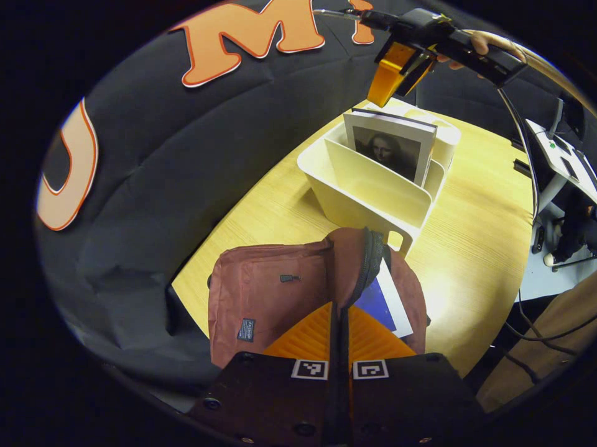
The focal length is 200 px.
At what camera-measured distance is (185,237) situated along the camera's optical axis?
0.47 metres

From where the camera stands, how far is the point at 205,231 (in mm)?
532

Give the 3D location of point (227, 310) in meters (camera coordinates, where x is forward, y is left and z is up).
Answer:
(0.303, 0.131, -0.170)

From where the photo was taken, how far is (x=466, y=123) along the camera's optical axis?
0.50 metres

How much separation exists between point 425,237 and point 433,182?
0.445ft

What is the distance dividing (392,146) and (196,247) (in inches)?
22.60

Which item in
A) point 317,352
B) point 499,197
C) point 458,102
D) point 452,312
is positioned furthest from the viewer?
point 458,102

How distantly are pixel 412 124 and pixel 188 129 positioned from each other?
1.320 ft

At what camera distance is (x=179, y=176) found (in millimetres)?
363

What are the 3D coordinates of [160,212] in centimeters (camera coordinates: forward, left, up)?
(37.0, 31.4, 3.1)

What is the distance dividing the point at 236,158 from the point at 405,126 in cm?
39.0

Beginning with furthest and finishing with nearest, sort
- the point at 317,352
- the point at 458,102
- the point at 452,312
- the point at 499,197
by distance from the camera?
the point at 458,102 > the point at 499,197 > the point at 452,312 > the point at 317,352

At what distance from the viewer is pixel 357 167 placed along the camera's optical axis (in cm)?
36.0

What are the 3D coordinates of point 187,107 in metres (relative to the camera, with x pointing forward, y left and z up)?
(0.273, 0.225, 0.248)

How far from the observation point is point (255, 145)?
0.48 m

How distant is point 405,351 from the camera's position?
2.55 inches

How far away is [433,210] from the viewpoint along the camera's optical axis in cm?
38.5

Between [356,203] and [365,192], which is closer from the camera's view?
[356,203]

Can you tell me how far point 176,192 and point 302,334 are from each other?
1.388 feet

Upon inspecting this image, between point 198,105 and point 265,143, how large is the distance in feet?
0.82

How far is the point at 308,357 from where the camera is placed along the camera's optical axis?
2.77 inches

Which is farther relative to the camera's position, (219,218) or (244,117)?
(219,218)

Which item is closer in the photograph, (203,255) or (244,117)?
(244,117)
